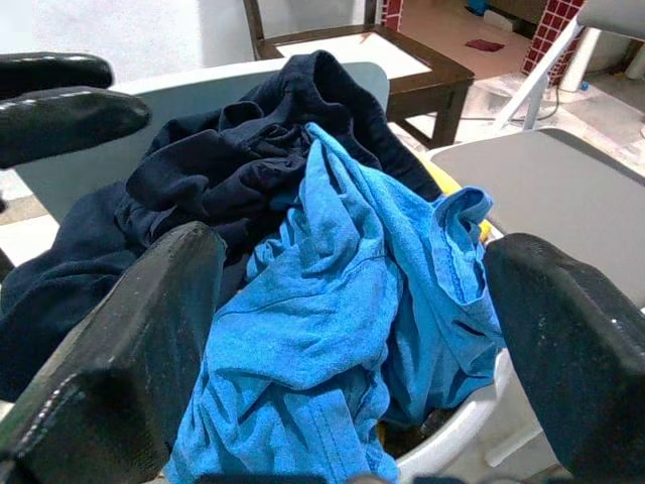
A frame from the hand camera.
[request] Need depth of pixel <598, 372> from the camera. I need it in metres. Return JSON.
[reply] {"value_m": 0.063}
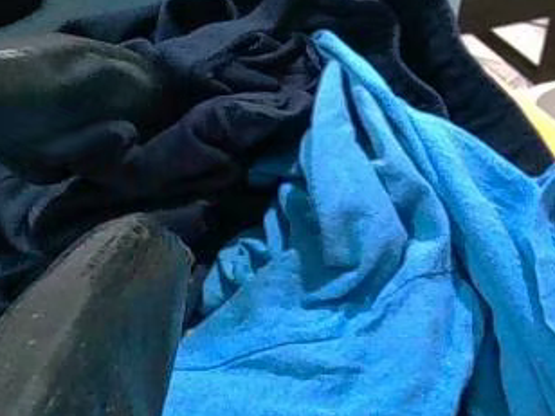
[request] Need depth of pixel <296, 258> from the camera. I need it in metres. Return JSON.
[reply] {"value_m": 0.240}
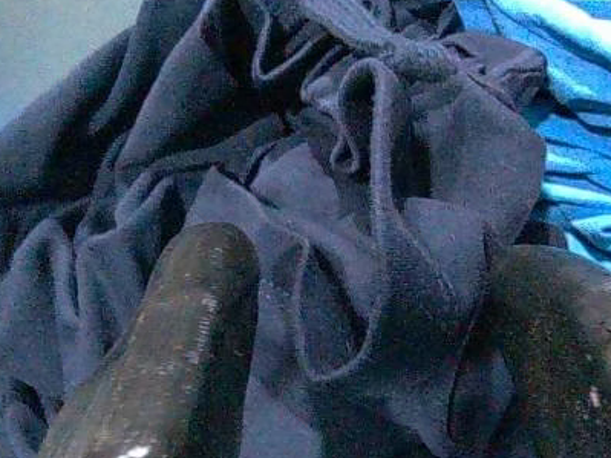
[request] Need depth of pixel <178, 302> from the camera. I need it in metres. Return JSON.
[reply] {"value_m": 0.072}
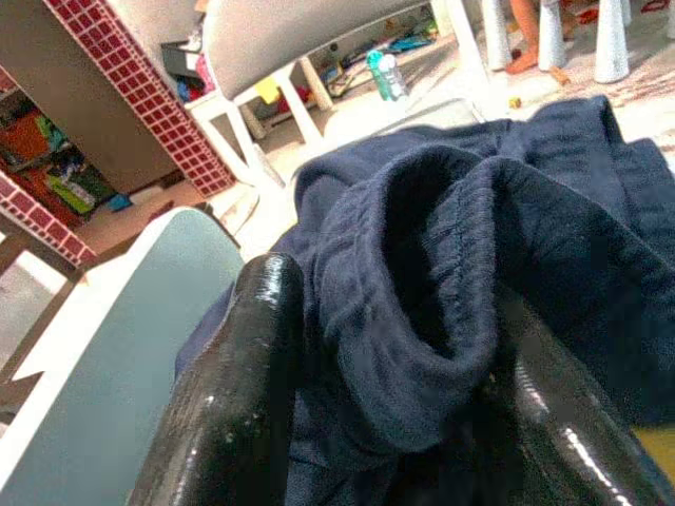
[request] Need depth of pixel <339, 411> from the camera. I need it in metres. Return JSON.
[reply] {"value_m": 0.087}
